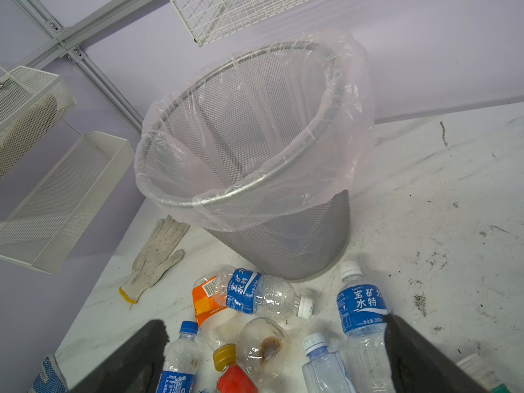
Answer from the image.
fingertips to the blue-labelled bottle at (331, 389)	3.0 in to the right, 9.5 in down and 3.6 in forward
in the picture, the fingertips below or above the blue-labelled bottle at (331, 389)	above
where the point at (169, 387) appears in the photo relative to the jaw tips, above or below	below
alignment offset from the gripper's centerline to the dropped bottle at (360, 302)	4.8 in to the right and 6.6 in down
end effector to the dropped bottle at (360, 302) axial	6.0 in
